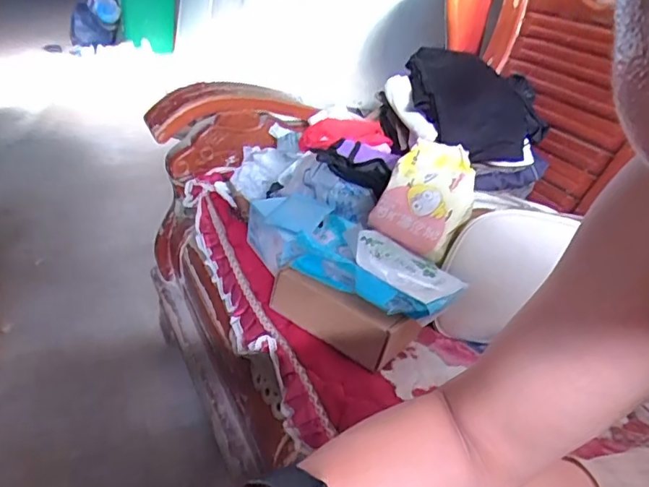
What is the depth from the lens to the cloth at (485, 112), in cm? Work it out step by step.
Edges: (405, 64), (547, 129)
True size across the view ≈ 28.9 cm
Size in the image = √((547 − 405)² + (129 − 64)²) = 156 px
Focal length ≈ 540 px
Distance = focal length × true size / size in the image = 540 × 28.9 / 156 = 100.0 cm
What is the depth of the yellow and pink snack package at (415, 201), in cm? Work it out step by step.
Edges: (460, 145), (406, 248)
True size across the view ≈ 17.2 cm
Size in the image = √((460 − 406)² + (248 − 145)²) = 116 px
Distance = focal length × true size / size in the image = 540 × 17.2 / 116 = 80.1 cm
